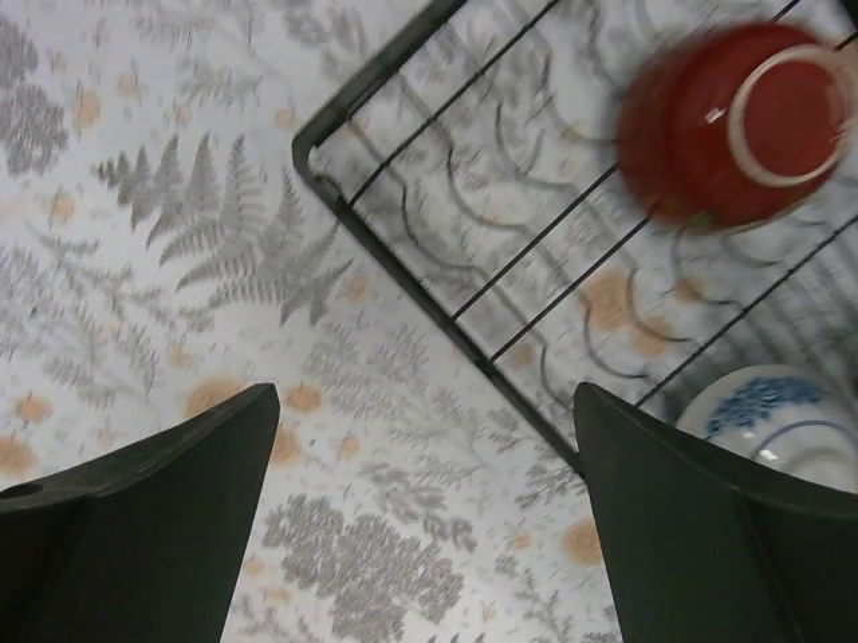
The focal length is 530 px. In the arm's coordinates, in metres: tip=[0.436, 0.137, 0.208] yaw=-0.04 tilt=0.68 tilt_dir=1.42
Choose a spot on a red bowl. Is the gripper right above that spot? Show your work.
Red bowl: at (733, 126)
Going straight down, the gripper lands at: (401, 298)
Gap right in the image ≈ 0.150 m
Gap up in the image ≈ 0.092 m
Image right, in the arm's axes = (cos(yaw), sin(yaw)) = (cos(-0.04), sin(-0.04)) = (0.999, -0.040)
Image up, in the arm's axes = (-sin(yaw), cos(yaw)) = (0.040, 0.999)
Move = gap right × image right + gap up × image up = 0.150 × (0.999, -0.040) + 0.092 × (0.040, 0.999) = (0.154, 0.086) m
New position = tip + move = (0.436, 0.137) + (0.154, 0.086) = (0.590, 0.223) m
Length of the move = √(0.154² + 0.086²) = 0.176 m
Lined up (within 0.02 m)? 0.176 ≥ 0.02, so no
